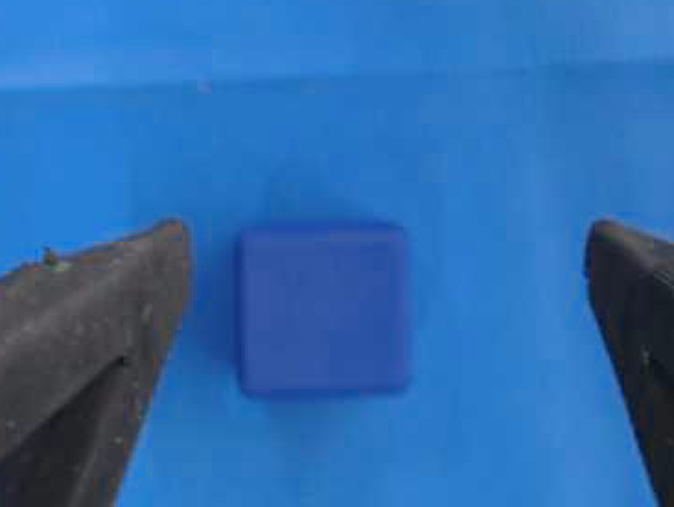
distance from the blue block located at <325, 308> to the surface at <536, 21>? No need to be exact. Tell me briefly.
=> roughly 10cm
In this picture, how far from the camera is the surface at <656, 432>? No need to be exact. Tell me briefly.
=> 14cm or so.
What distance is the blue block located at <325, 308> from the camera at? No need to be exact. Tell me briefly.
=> Approximately 27cm.
